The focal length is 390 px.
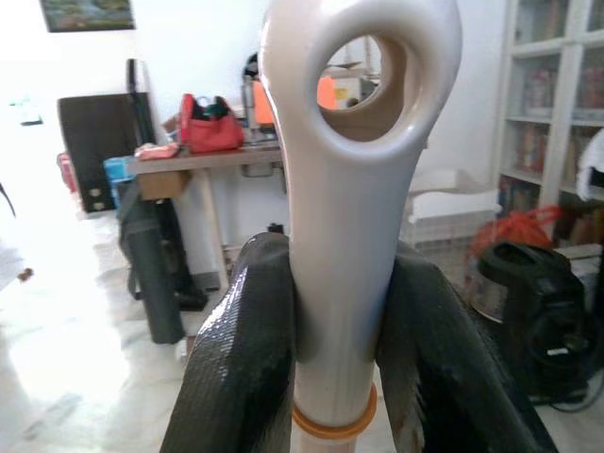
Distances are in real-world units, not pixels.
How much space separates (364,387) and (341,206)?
0.051 metres

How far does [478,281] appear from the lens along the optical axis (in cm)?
109.7

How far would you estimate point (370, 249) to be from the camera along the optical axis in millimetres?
68

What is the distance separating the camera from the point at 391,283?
0.255 ft

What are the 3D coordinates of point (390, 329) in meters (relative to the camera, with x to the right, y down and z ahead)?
(0.017, 0.021, 0.076)

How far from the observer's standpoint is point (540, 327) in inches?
37.58

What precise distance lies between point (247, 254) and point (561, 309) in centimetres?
110.1

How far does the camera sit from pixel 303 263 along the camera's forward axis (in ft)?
0.237

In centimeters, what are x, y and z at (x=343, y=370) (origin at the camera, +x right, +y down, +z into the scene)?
(0.8, 3.2, 8.5)

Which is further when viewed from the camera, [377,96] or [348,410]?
[348,410]

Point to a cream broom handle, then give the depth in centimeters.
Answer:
(347, 198), 6.2 centimeters

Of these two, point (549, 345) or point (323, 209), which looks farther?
point (549, 345)

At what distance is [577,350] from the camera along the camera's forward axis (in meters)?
0.957

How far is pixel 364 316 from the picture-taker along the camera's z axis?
7.6 cm

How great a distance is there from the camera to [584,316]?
961 millimetres

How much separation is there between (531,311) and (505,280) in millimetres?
97

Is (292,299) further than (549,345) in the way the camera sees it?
No
